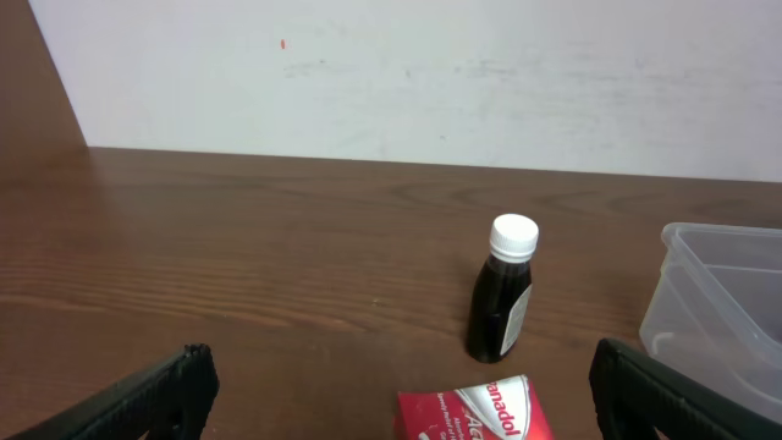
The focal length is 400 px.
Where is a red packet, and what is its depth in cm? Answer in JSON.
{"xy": [490, 411], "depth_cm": 22.9}
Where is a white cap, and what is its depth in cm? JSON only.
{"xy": [515, 230], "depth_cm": 25.6}
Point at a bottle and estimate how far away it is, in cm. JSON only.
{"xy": [504, 285], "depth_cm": 26.7}
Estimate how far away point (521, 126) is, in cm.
55.9
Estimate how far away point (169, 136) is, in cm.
62.7
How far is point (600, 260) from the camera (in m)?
0.412
